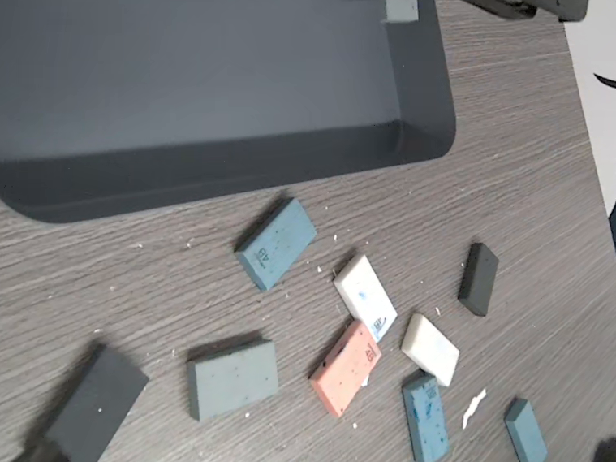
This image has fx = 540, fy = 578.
Measured from the camera, is the spot at column 157, row 174 farther than the spot at column 319, row 114? (yes/no)
=> no
For the log: distance between the spot at column 157, row 174 and the spot at column 276, row 440? Roughly is fine. Say it as you would aloud.
=> one hundred forty-four millimetres
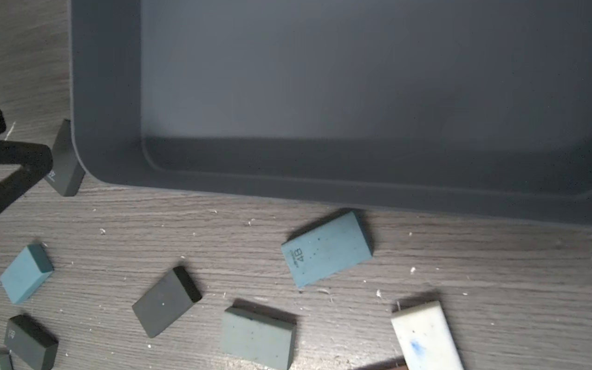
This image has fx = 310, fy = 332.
Measured from the camera, is the spot at column 500, row 152 farther than the spot at column 231, row 285? (yes/no)
=> no
For the log: distance between the spot at column 231, row 285 and the spot at column 122, row 286? Roughly is fine. Say it as you would aloud.
=> ninety-one millimetres
